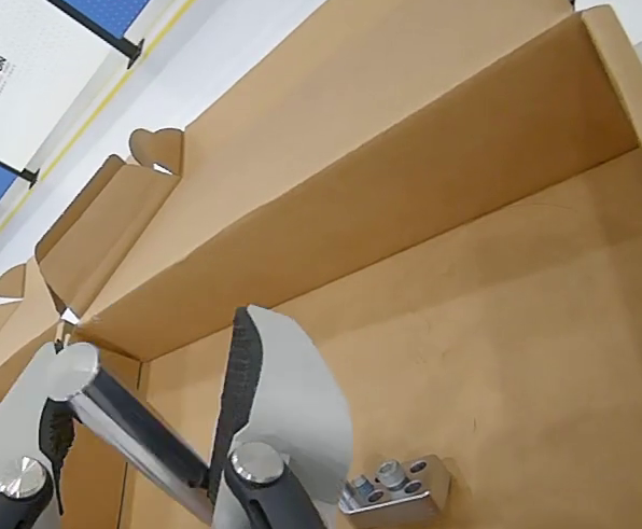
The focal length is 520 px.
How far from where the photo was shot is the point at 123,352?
365 millimetres

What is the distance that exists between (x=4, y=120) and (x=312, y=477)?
3.621 m

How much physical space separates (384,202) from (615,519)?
145mm

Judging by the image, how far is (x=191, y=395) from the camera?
0.335 metres

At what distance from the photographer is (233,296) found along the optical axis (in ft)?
1.023

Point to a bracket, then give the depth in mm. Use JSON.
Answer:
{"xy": [396, 490], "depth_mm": 202}

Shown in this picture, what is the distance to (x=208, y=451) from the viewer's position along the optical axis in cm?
30.2

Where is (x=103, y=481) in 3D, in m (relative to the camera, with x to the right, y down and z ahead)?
(-0.143, 0.144, 0.317)

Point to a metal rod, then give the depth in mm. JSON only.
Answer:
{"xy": [138, 436], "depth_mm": 103}

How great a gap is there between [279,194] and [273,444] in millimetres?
176

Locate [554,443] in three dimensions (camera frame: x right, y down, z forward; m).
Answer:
(0.078, 0.061, 0.196)

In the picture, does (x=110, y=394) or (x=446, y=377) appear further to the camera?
(x=446, y=377)

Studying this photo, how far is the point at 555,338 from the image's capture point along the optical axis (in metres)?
0.213

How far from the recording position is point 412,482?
0.665 ft

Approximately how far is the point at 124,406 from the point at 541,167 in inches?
7.60

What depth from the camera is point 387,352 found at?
257mm

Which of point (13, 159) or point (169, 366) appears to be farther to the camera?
point (13, 159)

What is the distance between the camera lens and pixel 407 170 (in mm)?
238

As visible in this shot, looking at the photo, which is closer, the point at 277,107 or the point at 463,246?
the point at 463,246
